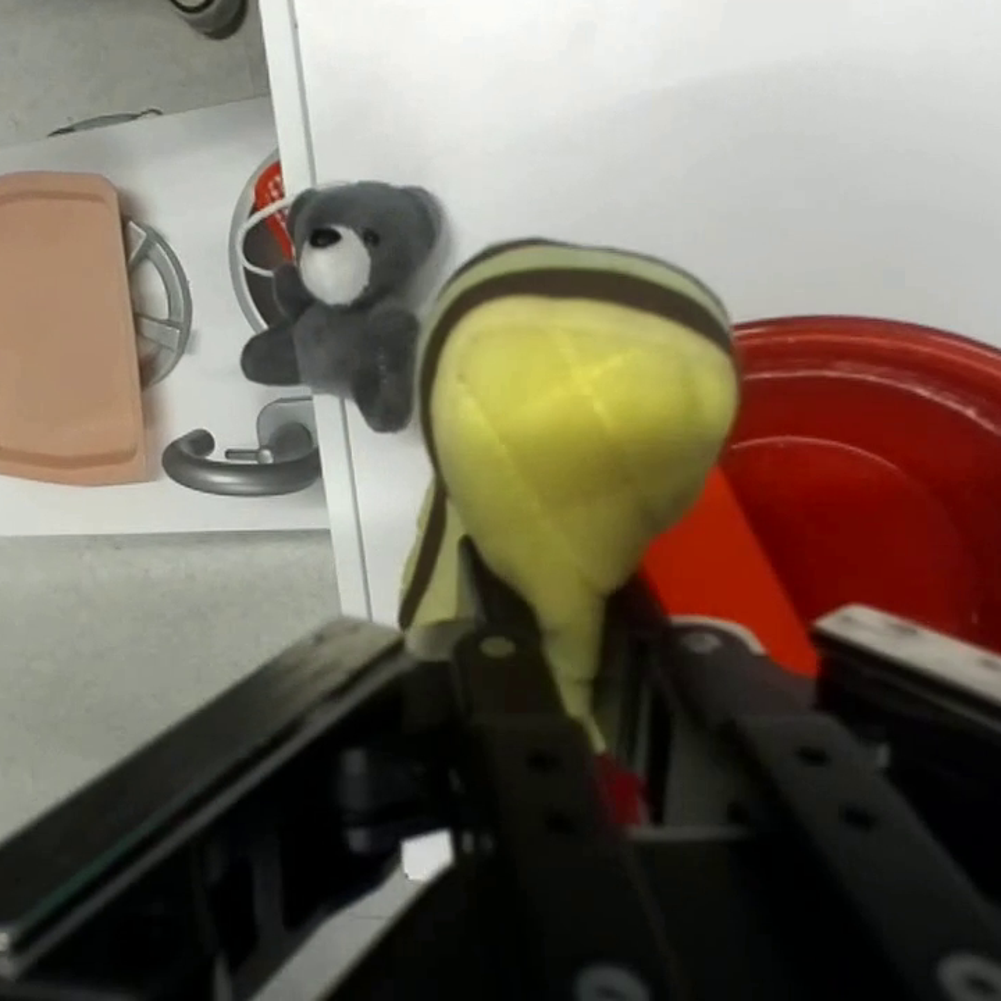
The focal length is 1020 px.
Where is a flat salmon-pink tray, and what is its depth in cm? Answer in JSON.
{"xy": [45, 334], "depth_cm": 73.9}
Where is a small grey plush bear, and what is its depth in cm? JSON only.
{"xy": [349, 291], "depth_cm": 25.2}
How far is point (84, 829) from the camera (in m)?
0.088
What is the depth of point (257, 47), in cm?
108.8
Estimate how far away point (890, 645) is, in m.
0.120
